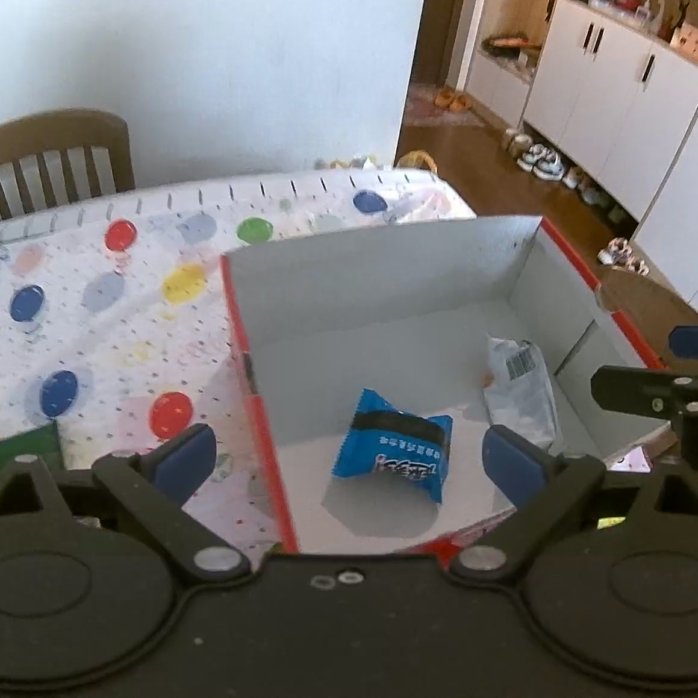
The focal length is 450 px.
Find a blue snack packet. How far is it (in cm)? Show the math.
Location: (386, 438)
Opposite edges: (348, 432), (448, 458)
Size in the image = √((448 - 348)² + (458 - 432)²) = 103 px
True size ≈ 7.0 cm
Depth = focal length · true size / size in the image = 450 · 7.0 / 103 = 30.6 cm
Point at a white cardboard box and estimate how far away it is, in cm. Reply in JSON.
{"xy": [392, 310], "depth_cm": 38.8}
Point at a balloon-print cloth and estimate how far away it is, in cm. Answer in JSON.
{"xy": [85, 315], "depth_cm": 36.4}
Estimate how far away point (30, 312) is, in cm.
35.8
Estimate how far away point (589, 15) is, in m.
1.513
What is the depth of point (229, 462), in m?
0.299
